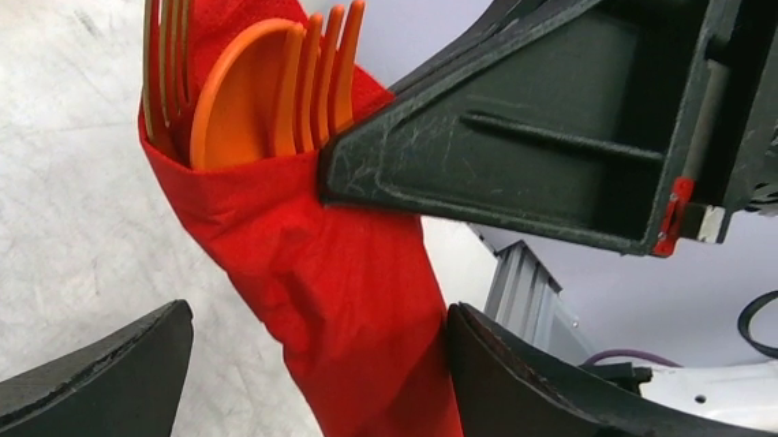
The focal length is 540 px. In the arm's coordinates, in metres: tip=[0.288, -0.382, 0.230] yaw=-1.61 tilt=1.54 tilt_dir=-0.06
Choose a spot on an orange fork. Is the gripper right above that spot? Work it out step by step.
Orange fork: at (288, 103)
Going straight down, the gripper lands at: (320, 312)
Error right in the image ≈ -0.043 m
Error up in the image ≈ 0.010 m
Image right, in the arm's axes = (cos(yaw), sin(yaw)) = (cos(-1.61), sin(-1.61)) = (-0.039, -0.999)
Image up, in the arm's axes = (-sin(yaw), cos(yaw)) = (0.999, -0.039)
Move = error right · image right + error up · image up = -0.043 · (-0.039, -0.999) + 0.010 · (0.999, -0.039) = (0.012, 0.043) m
Goal = tip + move = (0.288, -0.382) + (0.012, 0.043) = (0.300, -0.339) m
Length of the move = √(0.012² + 0.043²) = 0.045 m
Lined up (within 0.02 m)? 0.045 ≥ 0.02, so no
